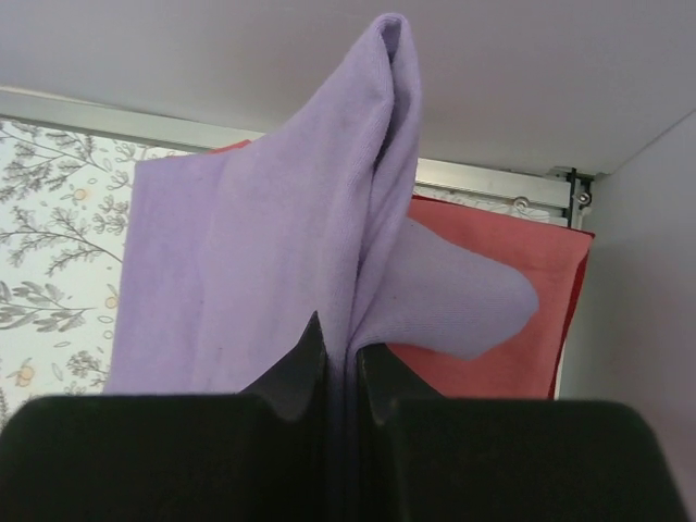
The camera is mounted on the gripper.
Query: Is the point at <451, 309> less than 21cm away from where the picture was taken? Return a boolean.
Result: True
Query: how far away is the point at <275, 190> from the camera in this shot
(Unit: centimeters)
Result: 16.8cm
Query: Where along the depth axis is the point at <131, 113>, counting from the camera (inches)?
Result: 13.4in
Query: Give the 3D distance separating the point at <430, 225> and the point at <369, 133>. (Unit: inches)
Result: 5.3in
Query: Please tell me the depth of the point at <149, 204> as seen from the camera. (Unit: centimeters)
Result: 25.4cm
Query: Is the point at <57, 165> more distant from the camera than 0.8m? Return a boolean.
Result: False
